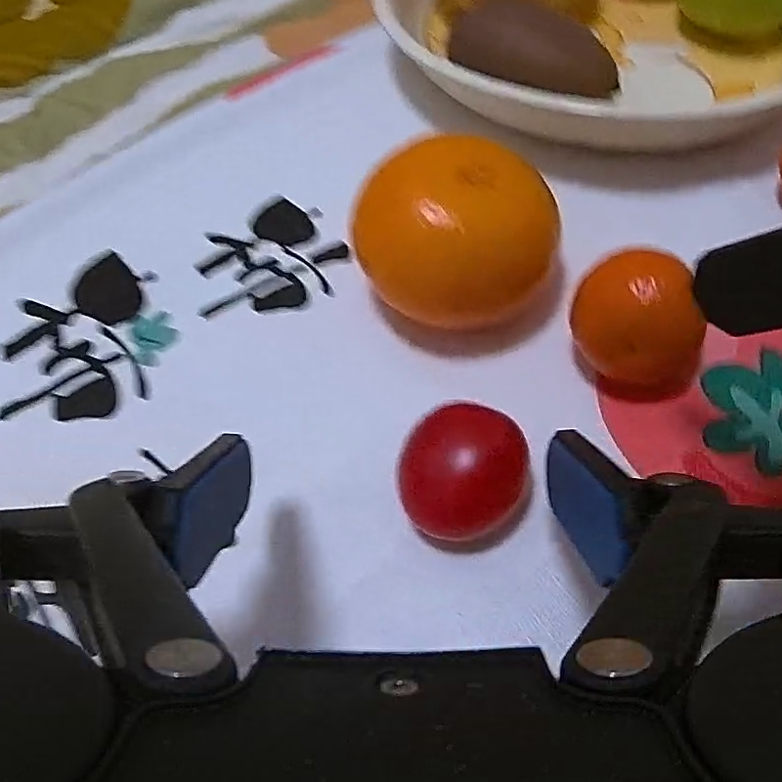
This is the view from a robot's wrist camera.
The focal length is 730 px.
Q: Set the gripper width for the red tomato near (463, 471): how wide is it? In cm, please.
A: 3.3 centimetres.
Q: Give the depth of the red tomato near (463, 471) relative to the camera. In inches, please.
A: 6.4 inches.
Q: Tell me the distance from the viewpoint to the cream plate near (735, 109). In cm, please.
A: 21.3 centimetres.
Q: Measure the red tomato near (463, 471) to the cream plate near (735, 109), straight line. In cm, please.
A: 14.6 centimetres.
